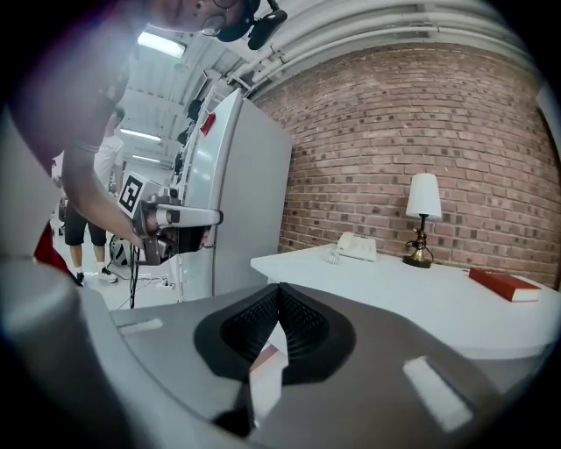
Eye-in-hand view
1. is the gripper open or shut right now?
it looks closed, or nearly so
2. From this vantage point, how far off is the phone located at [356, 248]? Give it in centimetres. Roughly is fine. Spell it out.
Forty-eight centimetres
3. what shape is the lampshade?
it's a tapered cylinder, a bit narrower at the top.
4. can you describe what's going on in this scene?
a person is leaning in from the left near a tall white and grey cabinet or fridge, with a hand-held device bearing a black and white marker nearby. on the right, a white table with a lamp, an old-style phone and a red book stands against a brick wall. someone else in shorts is standing in the background.
